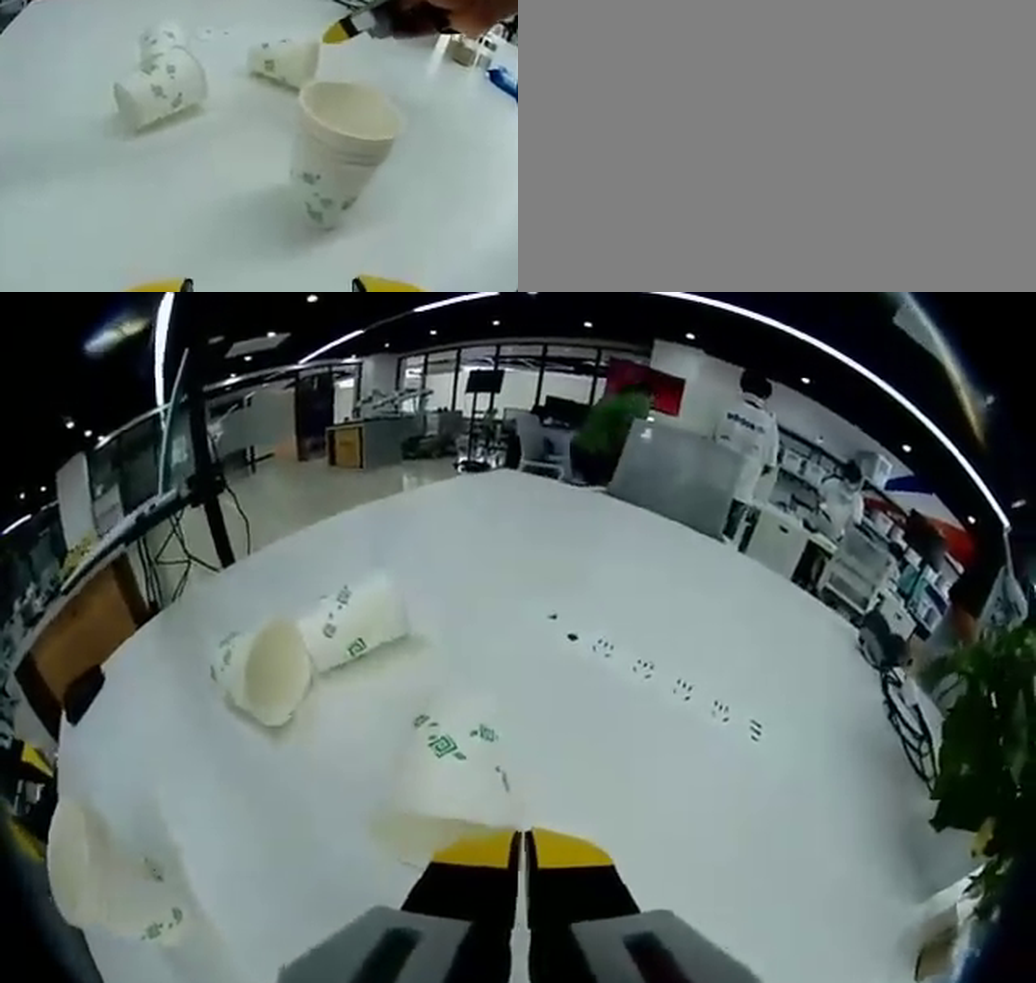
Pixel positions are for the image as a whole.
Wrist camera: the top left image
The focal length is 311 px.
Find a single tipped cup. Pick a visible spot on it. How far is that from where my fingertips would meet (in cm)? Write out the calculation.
Where the fingertips would meet: at (266, 256), depth ≈ 12.4 cm
Single tipped cup: at (283, 62), depth ≈ 41.9 cm
Ahead = object depth - fingertip depth = 41.9 - 12.4 = 29.5 cm
Right of the fingertips ≈ 1.9 cm
Down from the fingertips ≈ -15.3 cm
Straight-line distance = √(ahead² + right² + down²) = √(29.5² + 1.9² + (-15.3)²) = 33.3 cm
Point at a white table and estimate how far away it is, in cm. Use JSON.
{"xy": [46, 210], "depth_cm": 21.7}
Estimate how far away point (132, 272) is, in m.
0.196
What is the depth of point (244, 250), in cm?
22.9
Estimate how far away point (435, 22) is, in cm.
33.1
